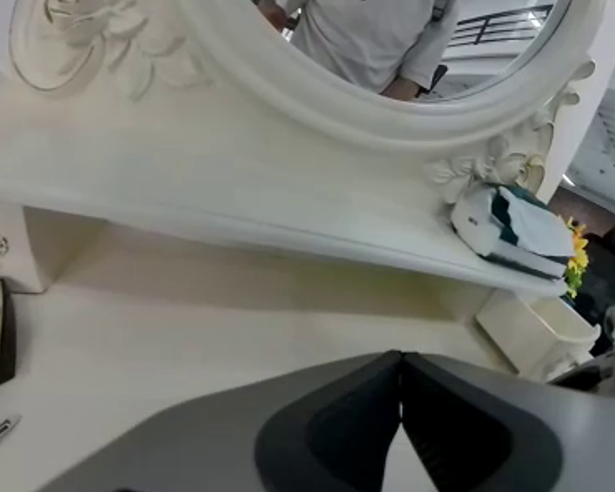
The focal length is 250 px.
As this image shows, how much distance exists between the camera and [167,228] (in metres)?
0.13

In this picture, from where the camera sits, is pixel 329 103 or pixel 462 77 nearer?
pixel 329 103

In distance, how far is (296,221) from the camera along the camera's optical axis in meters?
0.15

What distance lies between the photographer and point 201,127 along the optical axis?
0.21 meters

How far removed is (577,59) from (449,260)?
1.145ft

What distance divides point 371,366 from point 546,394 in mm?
64

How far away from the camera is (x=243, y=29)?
162mm

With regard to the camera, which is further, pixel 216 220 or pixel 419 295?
pixel 419 295

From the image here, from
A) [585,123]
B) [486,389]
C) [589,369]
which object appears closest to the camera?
[486,389]

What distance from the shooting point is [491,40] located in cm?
175.3

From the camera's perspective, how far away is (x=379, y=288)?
10.88 inches

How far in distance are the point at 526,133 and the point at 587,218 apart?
5.67 m

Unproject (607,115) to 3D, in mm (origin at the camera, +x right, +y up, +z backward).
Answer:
(3292, 1576, -1297)

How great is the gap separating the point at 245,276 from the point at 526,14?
9.374ft

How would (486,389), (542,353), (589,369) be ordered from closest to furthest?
(486,389) → (589,369) → (542,353)

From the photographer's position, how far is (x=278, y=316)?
0.21 metres

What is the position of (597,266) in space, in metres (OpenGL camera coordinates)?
(1.269, -0.121, -0.635)

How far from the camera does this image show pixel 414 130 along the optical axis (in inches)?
8.28

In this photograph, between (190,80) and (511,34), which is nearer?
(190,80)

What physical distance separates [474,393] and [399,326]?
17.9cm

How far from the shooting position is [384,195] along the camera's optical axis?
25.6 cm

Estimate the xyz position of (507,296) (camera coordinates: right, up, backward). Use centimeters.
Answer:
(20.7, -5.9, -20.8)

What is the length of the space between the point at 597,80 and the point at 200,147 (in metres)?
0.64
